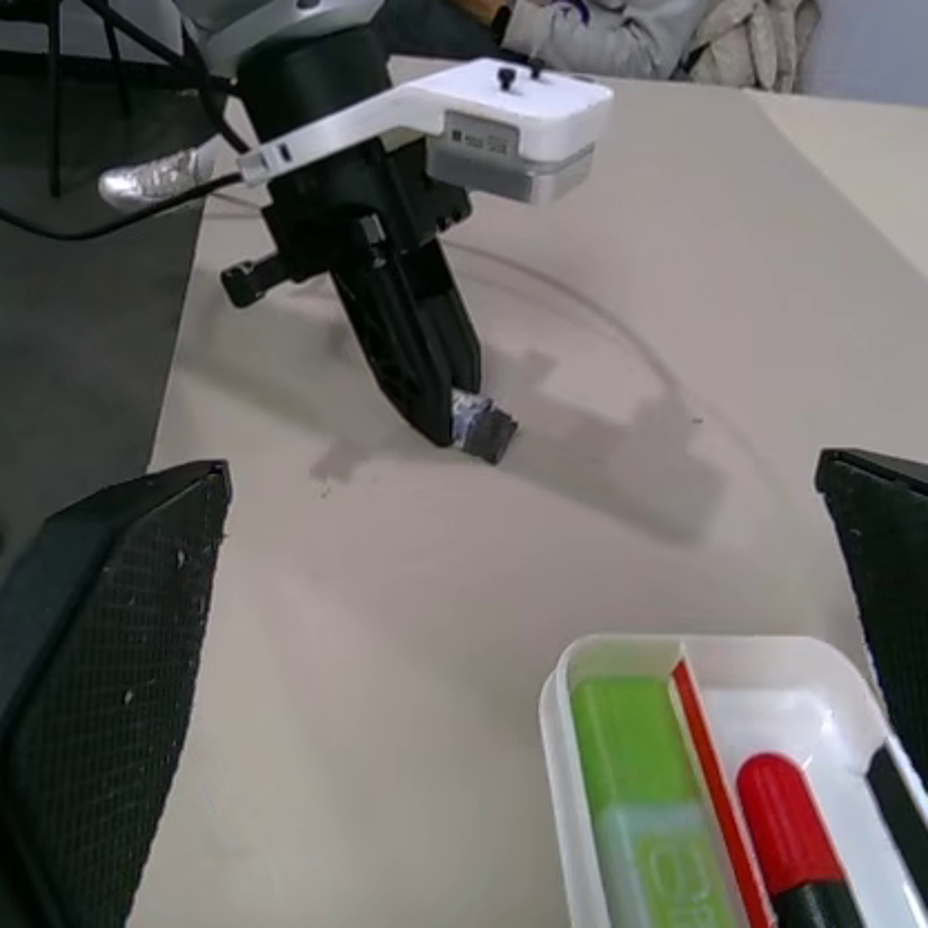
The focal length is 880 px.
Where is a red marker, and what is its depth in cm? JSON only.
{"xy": [817, 917], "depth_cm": 18.9}
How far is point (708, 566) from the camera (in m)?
0.288
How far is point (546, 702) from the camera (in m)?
0.225
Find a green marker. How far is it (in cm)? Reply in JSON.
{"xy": [675, 906], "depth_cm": 18.7}
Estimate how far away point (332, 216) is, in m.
0.275
